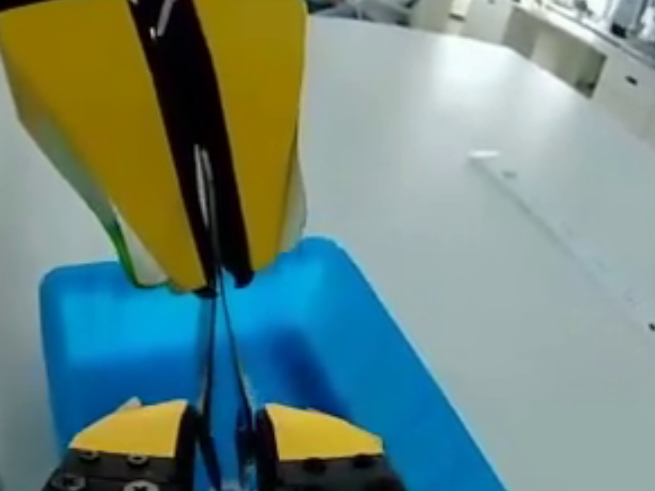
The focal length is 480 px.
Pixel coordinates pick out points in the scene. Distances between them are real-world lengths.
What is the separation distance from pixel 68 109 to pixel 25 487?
15.0 cm

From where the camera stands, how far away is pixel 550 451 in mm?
210

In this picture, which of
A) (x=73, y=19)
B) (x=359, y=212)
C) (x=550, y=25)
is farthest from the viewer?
(x=550, y=25)

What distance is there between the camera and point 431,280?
288 mm

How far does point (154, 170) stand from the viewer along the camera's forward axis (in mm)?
62

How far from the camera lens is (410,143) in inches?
16.86

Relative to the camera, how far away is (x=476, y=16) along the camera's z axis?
114.86 inches

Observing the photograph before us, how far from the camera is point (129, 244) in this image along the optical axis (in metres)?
0.06

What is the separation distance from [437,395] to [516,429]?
95 millimetres

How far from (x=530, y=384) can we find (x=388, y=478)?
195mm

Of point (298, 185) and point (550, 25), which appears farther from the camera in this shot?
point (550, 25)

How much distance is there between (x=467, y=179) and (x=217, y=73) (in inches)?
14.53

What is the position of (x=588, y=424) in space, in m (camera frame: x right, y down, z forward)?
(0.152, 0.103, 0.229)

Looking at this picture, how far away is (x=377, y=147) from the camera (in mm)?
404

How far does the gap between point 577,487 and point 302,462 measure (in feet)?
0.63

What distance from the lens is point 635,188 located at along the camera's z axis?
53.9cm

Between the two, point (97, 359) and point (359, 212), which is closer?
point (97, 359)

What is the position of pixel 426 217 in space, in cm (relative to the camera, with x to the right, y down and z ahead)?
(7.2, -1.9, 34.1)

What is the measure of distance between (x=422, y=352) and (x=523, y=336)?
0.08m

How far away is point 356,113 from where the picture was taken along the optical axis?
450 mm

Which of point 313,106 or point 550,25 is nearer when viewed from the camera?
point 313,106

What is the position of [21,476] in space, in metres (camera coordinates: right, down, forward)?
(-0.105, 0.089, 0.133)

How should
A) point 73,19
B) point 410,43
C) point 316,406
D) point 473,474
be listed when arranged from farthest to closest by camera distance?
point 410,43 → point 316,406 → point 473,474 → point 73,19
